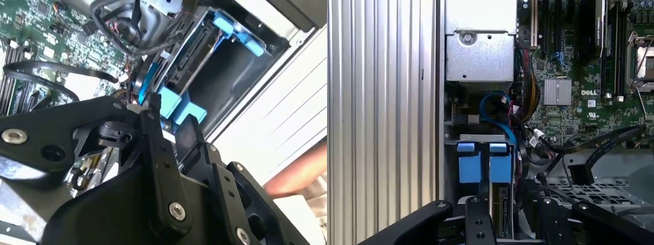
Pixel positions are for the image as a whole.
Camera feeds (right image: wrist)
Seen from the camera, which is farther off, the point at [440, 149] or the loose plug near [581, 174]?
The point at [440, 149], I'd say.
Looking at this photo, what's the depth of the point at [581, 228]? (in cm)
Somewhere near 10.3 centimetres.
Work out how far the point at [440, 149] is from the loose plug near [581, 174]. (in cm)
That's roughly 11.8 centimetres.
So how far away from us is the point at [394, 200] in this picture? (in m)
The depth is 0.356 metres.
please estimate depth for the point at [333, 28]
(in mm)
Around 347 millimetres.
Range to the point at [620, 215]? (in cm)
Roughly 22.9 centimetres from the viewpoint.
